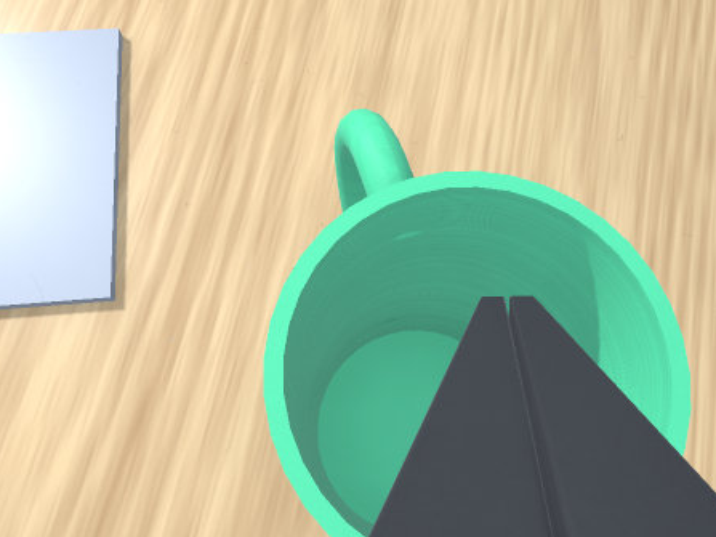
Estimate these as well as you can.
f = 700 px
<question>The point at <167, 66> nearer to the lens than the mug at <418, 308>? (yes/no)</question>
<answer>No.</answer>
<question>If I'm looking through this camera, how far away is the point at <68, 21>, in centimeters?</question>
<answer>Approx. 26.2 centimeters.</answer>
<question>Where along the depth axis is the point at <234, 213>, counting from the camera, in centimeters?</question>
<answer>Approx. 23.9 centimeters.</answer>
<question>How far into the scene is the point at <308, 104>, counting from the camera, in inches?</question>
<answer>Approx. 9.9 inches.</answer>
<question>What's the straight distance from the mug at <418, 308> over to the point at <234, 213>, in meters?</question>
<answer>Approx. 0.078 meters.</answer>
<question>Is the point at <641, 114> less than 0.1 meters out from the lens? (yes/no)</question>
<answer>No.</answer>
